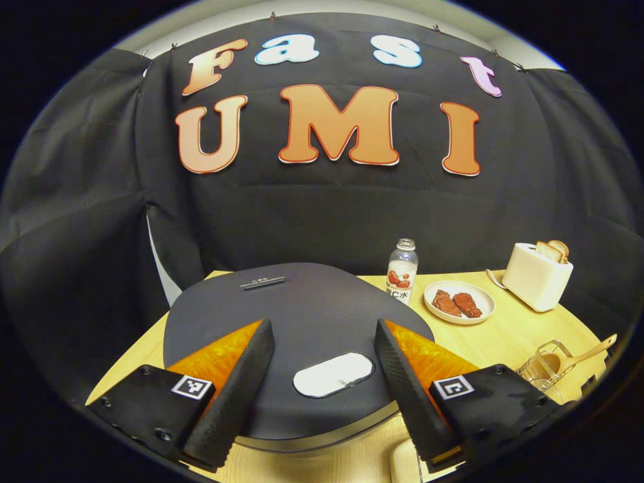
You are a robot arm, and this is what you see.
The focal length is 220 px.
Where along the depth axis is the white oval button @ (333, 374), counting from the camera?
approximately 11.3 cm
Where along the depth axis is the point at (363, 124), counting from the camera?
approximately 52.7 cm
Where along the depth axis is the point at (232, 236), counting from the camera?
approximately 70.5 cm
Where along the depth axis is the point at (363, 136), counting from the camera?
approximately 54.2 cm
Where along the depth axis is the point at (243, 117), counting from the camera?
approximately 54.1 cm
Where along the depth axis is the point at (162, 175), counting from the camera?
approximately 65.3 cm
